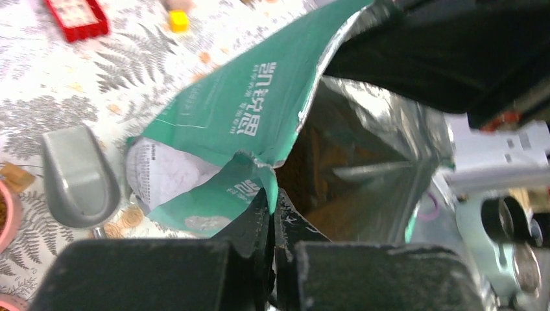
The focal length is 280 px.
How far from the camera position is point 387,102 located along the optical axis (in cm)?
16.7

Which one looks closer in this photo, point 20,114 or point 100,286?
point 100,286

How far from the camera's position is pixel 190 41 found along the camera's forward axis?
1.666 feet

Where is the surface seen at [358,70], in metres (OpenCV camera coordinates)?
(0.042, -0.045, 0.142)

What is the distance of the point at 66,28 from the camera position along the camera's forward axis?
398mm

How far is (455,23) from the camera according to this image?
10.4 centimetres

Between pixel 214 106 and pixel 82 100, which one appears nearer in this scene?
pixel 214 106

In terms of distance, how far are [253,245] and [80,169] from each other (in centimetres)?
41.2

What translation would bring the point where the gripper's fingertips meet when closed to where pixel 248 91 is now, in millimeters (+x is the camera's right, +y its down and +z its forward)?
(-13, -54, -4)

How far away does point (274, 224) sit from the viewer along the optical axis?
101 mm

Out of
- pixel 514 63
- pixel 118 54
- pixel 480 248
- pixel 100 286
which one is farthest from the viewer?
pixel 480 248

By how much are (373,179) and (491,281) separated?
0.765 metres

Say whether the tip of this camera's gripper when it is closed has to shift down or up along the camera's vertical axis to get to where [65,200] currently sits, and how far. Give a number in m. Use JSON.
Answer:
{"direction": "down", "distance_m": 0.037}

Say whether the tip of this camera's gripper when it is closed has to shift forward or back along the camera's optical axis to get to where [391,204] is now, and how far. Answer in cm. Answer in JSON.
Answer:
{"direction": "forward", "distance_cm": 2.7}

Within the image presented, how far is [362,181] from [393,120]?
0.149 feet

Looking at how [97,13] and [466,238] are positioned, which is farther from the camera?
[466,238]

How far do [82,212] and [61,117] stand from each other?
14.0 cm

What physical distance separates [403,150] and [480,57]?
6.7 cm

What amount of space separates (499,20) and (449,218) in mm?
732

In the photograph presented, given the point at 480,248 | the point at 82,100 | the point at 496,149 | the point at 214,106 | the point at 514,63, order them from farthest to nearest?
the point at 480,248 > the point at 82,100 > the point at 496,149 > the point at 214,106 > the point at 514,63

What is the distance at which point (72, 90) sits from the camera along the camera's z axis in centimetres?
40.7

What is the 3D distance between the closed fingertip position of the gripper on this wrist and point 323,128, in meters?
0.067

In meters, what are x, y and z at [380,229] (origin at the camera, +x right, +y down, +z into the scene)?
(0.066, 0.045, 0.176)

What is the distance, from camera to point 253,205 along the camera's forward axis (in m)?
0.115

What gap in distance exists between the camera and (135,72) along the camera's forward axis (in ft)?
1.484

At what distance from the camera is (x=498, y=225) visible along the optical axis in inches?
25.67

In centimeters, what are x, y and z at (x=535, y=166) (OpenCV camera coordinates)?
(31.4, 1.0, 33.5)
